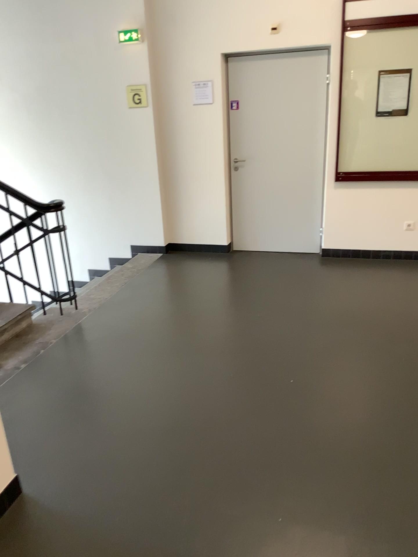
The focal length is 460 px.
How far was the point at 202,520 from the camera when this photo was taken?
183cm

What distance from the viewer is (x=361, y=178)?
4547 millimetres

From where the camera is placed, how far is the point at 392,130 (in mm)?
4305

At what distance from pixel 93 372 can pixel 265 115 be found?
10.4 ft

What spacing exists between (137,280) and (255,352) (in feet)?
5.85

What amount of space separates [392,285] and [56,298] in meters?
2.84

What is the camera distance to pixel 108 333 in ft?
11.4

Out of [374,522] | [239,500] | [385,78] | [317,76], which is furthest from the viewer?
[317,76]

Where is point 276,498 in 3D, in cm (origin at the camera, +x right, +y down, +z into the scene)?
(28, 94, 191)

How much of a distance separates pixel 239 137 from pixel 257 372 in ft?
9.45

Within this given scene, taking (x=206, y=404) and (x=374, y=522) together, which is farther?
(x=206, y=404)

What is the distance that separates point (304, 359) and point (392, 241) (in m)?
2.28

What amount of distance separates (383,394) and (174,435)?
3.86 feet

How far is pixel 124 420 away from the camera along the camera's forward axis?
8.05 feet

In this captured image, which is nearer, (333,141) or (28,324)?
(28,324)

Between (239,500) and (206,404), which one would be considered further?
(206,404)

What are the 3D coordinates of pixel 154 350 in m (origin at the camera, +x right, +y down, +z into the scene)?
(-0.37, 0.54, 3.18)

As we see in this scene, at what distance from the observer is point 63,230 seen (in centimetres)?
376

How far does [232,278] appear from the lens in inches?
173

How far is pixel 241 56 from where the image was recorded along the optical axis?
4.57 metres

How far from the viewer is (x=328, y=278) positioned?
4.26 meters

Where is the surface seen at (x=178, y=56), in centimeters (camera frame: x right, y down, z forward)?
(-31, -227, 485)

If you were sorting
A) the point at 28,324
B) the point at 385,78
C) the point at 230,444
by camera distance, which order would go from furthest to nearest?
the point at 385,78 > the point at 28,324 > the point at 230,444
